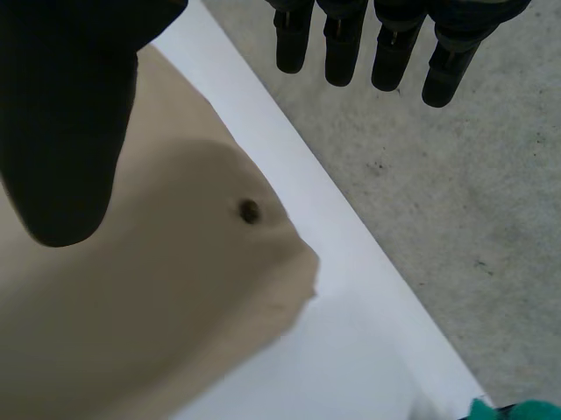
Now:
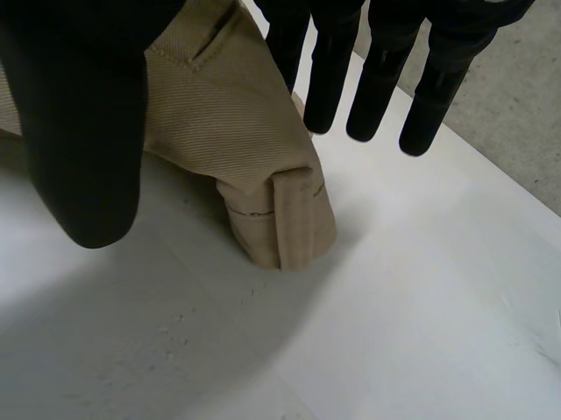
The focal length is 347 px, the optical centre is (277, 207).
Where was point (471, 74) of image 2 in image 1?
[383, 171]
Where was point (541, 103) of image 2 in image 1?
[435, 214]
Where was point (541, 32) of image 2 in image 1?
[443, 152]
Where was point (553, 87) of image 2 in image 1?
[446, 203]
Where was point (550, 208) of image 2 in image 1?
[429, 312]
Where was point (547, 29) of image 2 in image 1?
[448, 151]
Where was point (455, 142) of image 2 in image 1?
[355, 231]
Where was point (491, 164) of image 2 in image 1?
[384, 259]
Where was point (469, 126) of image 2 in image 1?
[374, 217]
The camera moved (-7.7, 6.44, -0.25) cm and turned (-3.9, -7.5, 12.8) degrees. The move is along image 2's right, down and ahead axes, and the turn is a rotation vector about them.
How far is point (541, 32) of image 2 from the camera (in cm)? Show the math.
Match in image 1: (443, 152)
Lens distortion: small
Without the rotation = (443, 152) rotated by (3.9, 7.5, -12.8) degrees = (485, 78)
Shift in x = 485 - 541 = -56 px
Pixels from centre = 485 - 277 = 208 px
Depth = (focal length * move right - pixels from centre * move ahead) / shift = (347 * (-7.7) - 208 * (-0.25)) / (-56) = (-2671.9 - (-52)) / (-56) = -2619.9 / (-56) = 46.8 cm
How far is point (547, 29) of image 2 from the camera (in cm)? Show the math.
Match in image 1: (448, 151)
Lens distortion: small
Without the rotation = (448, 151) rotated by (3.9, 7.5, -12.8) degrees = (490, 76)
Shift in x = 490 - 547 = -57 px
Pixels from centre = 490 - 277 = 213 px
Depth = (focal length * move right - pixels from centre * move ahead) / shift = (347 * (-7.7) - 213 * (-0.25)) / (-57) = (-2671.9 - (-53.25)) / (-57) = -2618.65 / (-57) = 45.9 cm
